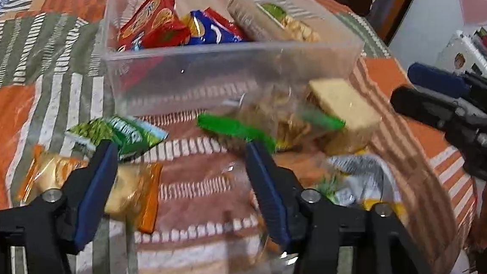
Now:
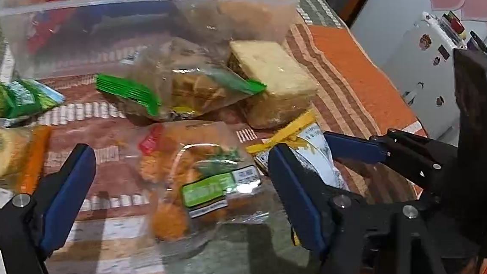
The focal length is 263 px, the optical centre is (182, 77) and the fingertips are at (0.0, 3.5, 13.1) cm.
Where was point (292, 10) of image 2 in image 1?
[358, 50]
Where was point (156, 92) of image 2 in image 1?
[267, 133]
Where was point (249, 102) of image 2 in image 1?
[329, 135]
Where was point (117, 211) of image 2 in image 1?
[230, 234]
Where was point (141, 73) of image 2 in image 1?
[247, 114]
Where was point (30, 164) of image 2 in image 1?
[148, 199]
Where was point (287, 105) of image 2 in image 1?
[359, 137]
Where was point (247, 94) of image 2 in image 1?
[329, 130]
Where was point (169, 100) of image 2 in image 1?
[275, 139]
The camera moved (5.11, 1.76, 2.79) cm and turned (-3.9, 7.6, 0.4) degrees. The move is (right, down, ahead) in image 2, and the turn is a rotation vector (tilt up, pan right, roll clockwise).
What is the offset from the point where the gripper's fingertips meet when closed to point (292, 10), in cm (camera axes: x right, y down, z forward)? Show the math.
In image 1: (358, 50)
Lens distortion: too large to triangulate
Depth: about 22.5 cm
Right of the camera: about 10.3 cm
Down from the camera: about -6.3 cm
Offset = (right, down, depth) - fingertips = (10.3, -6.3, 22.5) - (0.0, 3.5, 13.1) = (10.3, -9.8, 9.4) cm
Between the fingers? no
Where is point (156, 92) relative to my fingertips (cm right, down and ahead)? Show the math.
In image 1: (267, 133)
Lens distortion: small
With the camera's turn undone = (267, 133) rotated by (3.9, -7.6, -0.4) degrees = (229, 113)
Shift in x = 229 - 156 = 73 px
Pixels from centre = 229 - 182 = 47 px
Depth = (focal length * move right - pixels from centre * move ahead) / shift = (263 * 5.11 - 47 * 2.79) / 73 = (1343.93 - 131.13) / 73 = 1212.8 / 73 = 16.6 cm
Right of the camera = (x - centre x) * depth / focal length = (156 - 182) * 16.6 / 263 = -1.6 cm
Down from the camera = (y - centre y) * depth / focal length = (92 - 77) * 16.6 / 263 = 0.9 cm
Offset = (right, down, depth) - fingertips = (-1.6, 0.9, 16.6) - (0.0, 3.5, 13.1) = (-1.6, -2.6, 3.5) cm
Between the fingers? no
